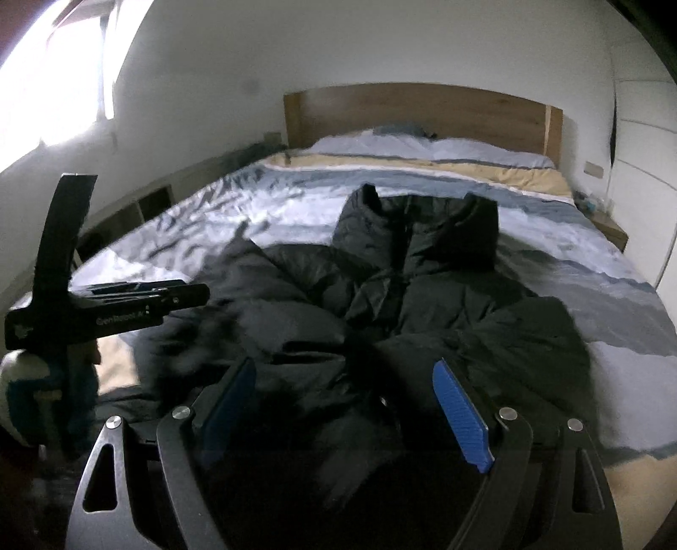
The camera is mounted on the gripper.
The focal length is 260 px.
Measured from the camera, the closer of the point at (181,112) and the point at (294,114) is the point at (181,112).
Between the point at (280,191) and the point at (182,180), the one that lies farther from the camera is the point at (182,180).
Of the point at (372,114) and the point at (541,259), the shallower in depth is the point at (541,259).
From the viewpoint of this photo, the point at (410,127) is 1.3 metres away.
